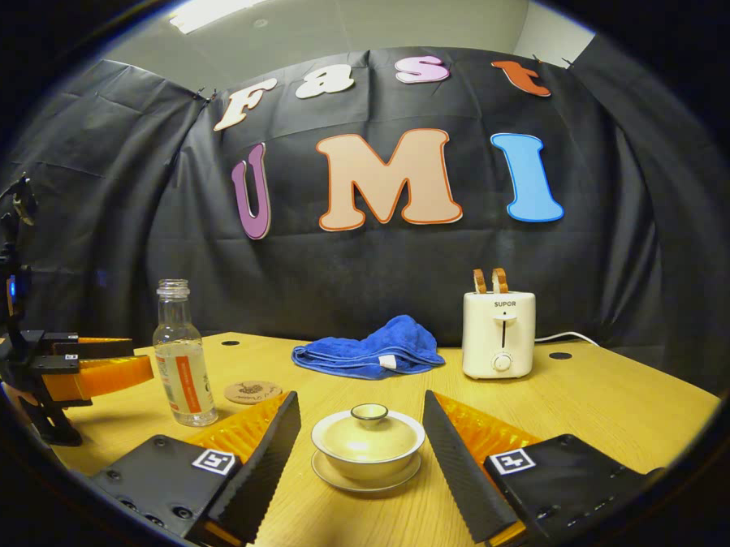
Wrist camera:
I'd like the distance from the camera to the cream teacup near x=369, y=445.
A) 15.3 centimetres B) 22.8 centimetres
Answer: A) 15.3 centimetres
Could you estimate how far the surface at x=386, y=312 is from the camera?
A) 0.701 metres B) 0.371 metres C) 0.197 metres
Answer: A) 0.701 metres
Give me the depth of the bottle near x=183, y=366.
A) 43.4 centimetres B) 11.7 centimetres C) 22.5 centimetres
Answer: C) 22.5 centimetres
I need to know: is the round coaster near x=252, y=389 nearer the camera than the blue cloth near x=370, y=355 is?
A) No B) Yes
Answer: B) Yes
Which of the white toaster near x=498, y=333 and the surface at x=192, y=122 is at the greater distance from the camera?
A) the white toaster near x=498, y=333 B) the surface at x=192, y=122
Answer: B) the surface at x=192, y=122
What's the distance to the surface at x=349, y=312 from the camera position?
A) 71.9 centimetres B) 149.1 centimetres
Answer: A) 71.9 centimetres
